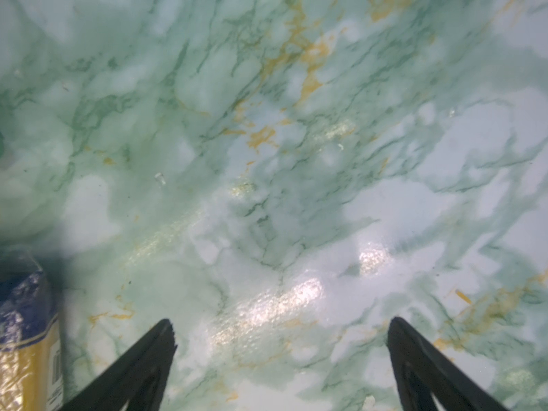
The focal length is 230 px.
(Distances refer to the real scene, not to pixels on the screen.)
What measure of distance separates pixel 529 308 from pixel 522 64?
11.4 cm

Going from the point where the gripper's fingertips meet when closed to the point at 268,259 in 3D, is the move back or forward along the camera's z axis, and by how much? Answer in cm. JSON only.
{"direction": "forward", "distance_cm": 2.4}

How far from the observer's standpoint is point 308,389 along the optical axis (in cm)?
14.0

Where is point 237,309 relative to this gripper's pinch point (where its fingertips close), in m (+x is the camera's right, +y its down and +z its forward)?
(-0.021, 0.005, 0.033)

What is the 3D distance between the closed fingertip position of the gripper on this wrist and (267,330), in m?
0.040

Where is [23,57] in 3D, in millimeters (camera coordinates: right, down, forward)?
(-109, -60, 101)

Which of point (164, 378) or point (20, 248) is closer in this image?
point (164, 378)

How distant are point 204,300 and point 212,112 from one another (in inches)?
3.62

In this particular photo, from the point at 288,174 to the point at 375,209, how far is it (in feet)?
0.147

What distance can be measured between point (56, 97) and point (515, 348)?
10.32 inches

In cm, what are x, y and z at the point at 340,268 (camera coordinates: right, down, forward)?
(3.5, 3.0, 11.9)

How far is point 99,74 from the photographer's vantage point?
3.97 inches

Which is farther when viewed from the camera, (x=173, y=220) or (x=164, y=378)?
(x=173, y=220)

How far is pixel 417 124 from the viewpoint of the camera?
0.099 meters

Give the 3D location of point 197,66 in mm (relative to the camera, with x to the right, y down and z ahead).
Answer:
(-33, -56, 98)

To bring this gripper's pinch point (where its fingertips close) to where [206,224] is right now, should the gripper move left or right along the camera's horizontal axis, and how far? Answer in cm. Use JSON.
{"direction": "left", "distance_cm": 3.5}

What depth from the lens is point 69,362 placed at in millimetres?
144

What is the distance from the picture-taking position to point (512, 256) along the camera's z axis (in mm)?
112

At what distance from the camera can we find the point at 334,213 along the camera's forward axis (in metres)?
0.112

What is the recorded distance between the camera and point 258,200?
0.367 feet

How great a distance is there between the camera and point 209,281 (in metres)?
0.125

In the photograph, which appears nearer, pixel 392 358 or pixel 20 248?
pixel 392 358

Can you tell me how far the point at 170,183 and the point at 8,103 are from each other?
78 millimetres

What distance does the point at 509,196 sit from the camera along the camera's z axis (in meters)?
0.105

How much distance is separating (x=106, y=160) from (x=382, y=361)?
17.7 centimetres
